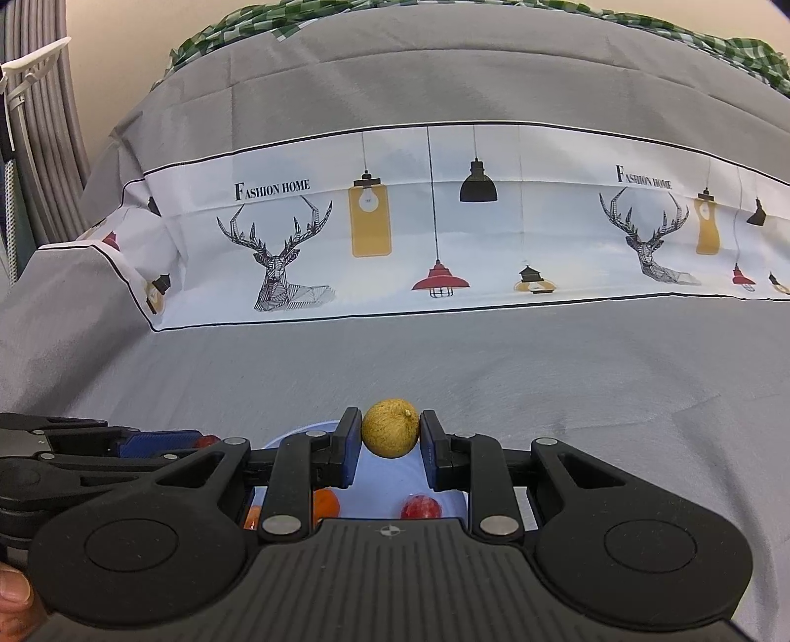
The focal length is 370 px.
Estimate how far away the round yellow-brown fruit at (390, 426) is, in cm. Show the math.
Actual span ~ 2.2 cm
Endpoints: (390, 399), (390, 458)
Apparent span = 458 - 399 = 59 px
Depth = focal length * actual span / apparent span = 370 * 2.2 / 59 = 13.8 cm
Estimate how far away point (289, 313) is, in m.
0.510
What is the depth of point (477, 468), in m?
0.081
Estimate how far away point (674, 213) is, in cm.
47.6
